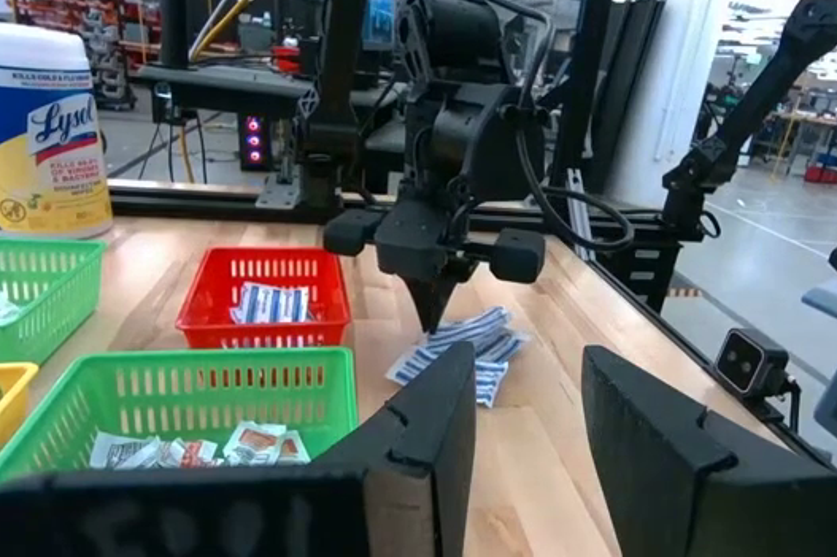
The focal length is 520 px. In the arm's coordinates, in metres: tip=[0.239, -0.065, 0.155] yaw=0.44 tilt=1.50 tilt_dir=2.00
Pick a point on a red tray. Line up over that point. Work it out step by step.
Red tray: at (267, 310)
Where the gripper would land: below the picture
Gap right in the picture ≈ -0.171 m
Gap up in the picture ≈ 0.277 m
Picture right, in the arm's axes = (cos(yaw), sin(yaw)) = (cos(0.44), sin(0.44)) = (0.905, 0.426)
Picture up, in the arm's axes = (-sin(yaw), cos(yaw)) = (-0.426, 0.905)
Move = gap right × picture right + gap up × picture up = -0.171 × (0.905, 0.426) + 0.277 × (-0.426, 0.905) = (-0.273, 0.178) m
Target = tip + move = (0.239, -0.065) + (-0.273, 0.178) = (-0.034, 0.113) m
Length of the move = √((-0.273)² + 0.178²) = 0.326 m
Lined up before the move (within 0.02 m)? 0.326 ≥ 0.02, so no
